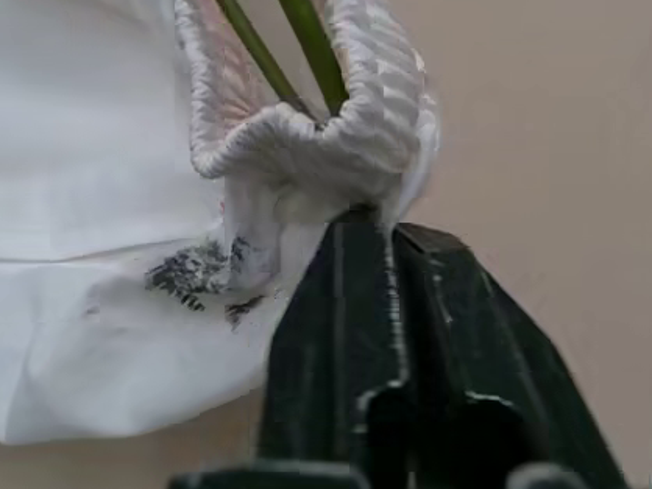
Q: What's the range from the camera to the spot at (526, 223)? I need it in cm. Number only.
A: 22.2
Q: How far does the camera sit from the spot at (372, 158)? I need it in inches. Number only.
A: 3.2
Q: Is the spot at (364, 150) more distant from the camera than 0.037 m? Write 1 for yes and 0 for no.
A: 1
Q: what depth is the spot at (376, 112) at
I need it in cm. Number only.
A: 7.8
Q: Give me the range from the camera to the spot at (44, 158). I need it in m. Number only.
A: 0.192
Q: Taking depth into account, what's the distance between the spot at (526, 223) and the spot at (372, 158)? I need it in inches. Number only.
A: 6.1
